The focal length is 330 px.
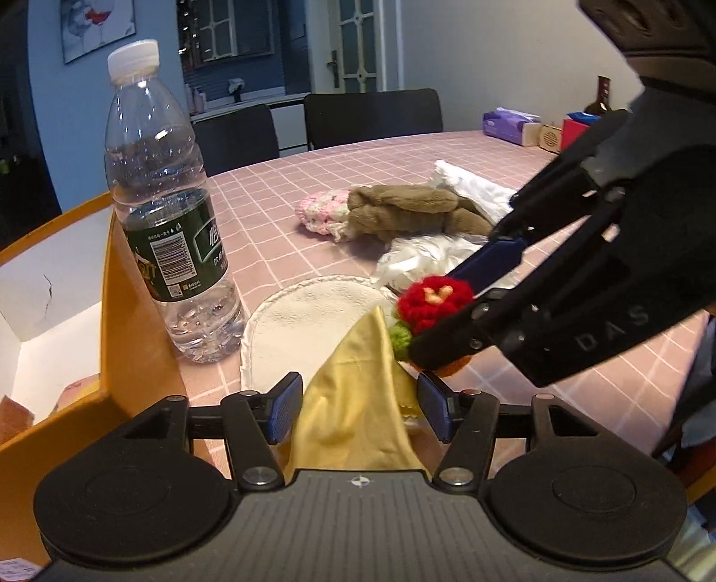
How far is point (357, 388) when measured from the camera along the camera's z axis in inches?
5.44

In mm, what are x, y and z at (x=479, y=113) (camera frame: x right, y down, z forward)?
(398, -625, 960)

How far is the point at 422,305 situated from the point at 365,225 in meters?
0.185

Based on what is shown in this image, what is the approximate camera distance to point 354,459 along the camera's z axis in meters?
0.125

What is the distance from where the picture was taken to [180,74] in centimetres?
132.7

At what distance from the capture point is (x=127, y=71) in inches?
4.54

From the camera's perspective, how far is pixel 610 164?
0.091 m

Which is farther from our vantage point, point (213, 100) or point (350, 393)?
point (213, 100)

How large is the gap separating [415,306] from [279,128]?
6.931 feet

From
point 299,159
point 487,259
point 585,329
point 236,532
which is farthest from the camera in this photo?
point 299,159

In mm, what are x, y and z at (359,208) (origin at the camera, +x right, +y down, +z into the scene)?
(-3, -86, 314)

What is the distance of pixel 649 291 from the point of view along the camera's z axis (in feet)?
0.185

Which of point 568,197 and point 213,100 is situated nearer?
point 568,197

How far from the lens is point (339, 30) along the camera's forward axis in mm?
1518

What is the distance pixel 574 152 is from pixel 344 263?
246 millimetres

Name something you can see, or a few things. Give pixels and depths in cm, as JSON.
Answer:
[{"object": "tissue pack", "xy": [510, 125], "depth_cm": 76.7}]

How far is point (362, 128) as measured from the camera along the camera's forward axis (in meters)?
0.818

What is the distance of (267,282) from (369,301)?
0.110m
